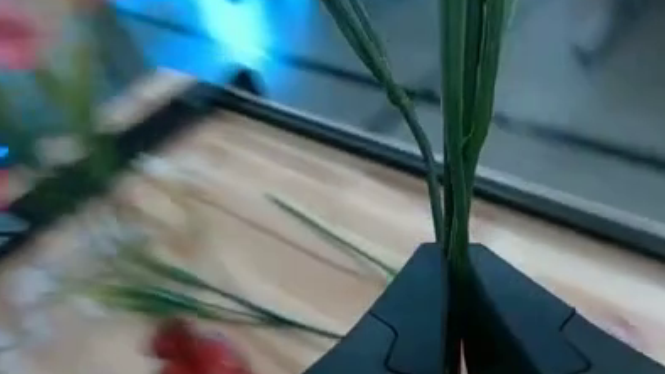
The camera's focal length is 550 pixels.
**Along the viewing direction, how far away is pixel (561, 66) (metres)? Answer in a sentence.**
From where the picture was taken, pixel (561, 66) is about 2.13 m away.

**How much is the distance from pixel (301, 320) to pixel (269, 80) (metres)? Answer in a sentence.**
In the real scene, pixel (301, 320) and pixel (269, 80) are separated by 2.17 m, point to point.

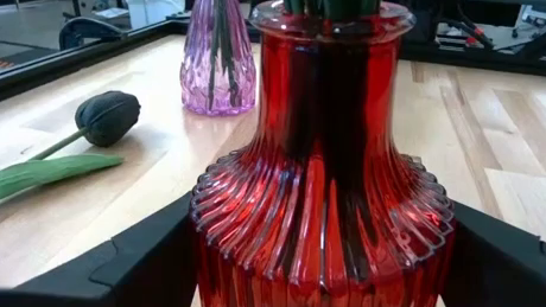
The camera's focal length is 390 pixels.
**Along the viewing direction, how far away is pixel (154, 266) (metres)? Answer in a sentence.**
From where the picture was taken, pixel (154, 266) is about 0.07 m away.

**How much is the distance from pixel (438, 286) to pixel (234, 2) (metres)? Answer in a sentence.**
In the real scene, pixel (438, 286) and pixel (234, 2) are separated by 0.28 m, point to point.

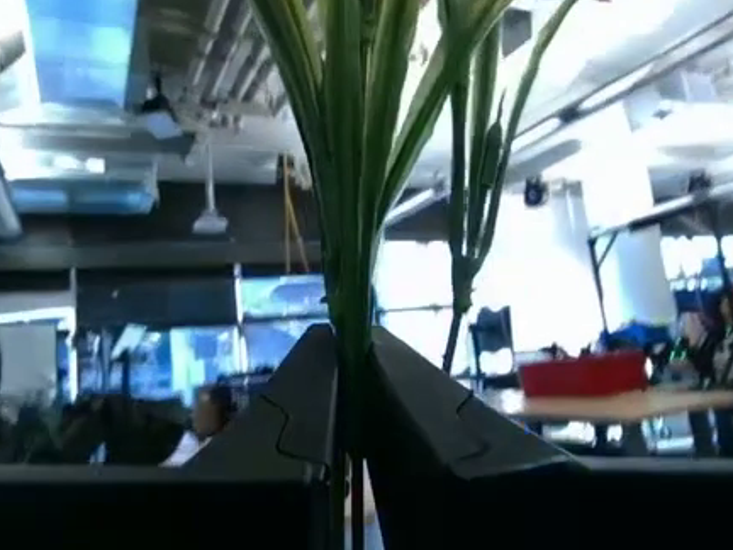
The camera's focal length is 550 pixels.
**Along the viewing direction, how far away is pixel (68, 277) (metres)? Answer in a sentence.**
From where the picture was taken, pixel (68, 277) is about 4.02 m away.

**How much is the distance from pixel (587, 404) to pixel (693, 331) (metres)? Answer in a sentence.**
In the real scene, pixel (587, 404) and pixel (693, 331) are separated by 1.17 m, point to point.

